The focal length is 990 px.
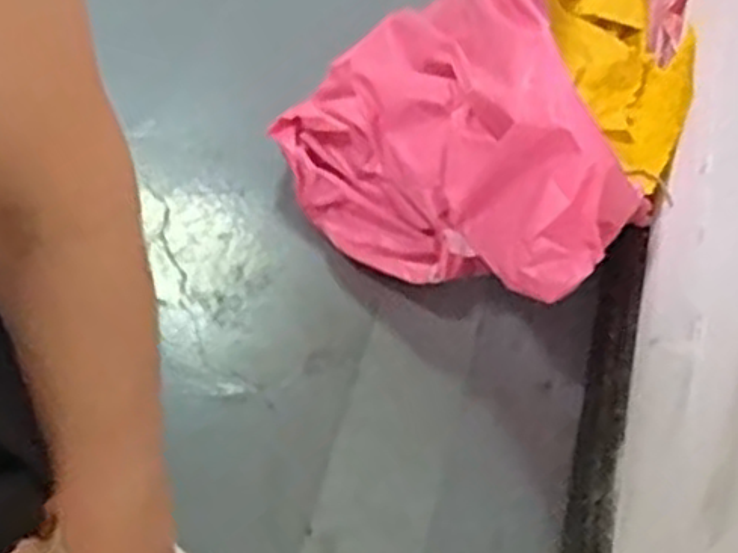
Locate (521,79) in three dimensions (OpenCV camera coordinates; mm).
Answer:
(88, -113, 573)

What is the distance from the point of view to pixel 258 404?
2.206 feet

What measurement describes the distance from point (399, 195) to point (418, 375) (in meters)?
0.13

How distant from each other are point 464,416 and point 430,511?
0.260ft

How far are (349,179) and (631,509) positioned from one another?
0.34 m

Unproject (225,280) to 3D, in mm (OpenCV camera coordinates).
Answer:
(-106, 3, 737)

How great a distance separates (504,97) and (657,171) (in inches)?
5.55

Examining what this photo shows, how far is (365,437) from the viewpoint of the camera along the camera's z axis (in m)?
0.66

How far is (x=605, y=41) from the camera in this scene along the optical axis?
798mm

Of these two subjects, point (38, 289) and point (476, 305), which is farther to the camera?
point (476, 305)

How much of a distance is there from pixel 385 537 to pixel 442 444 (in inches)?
3.13

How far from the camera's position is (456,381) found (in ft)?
2.29

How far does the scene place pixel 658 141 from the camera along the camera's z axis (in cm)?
67.6

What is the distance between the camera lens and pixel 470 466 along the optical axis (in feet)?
2.14

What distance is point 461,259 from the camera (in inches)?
26.84

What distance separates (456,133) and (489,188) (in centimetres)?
6.9

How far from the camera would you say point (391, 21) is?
81.4cm

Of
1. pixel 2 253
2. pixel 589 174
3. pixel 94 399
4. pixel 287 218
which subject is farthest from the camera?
pixel 287 218

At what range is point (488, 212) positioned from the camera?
611 millimetres

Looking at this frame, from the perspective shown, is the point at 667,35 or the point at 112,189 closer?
the point at 112,189

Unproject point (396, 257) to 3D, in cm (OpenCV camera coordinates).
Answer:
(2.0, -1.4, 72.6)

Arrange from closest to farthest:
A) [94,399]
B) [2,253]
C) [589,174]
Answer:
[2,253] < [94,399] < [589,174]

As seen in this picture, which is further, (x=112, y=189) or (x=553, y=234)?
(x=553, y=234)
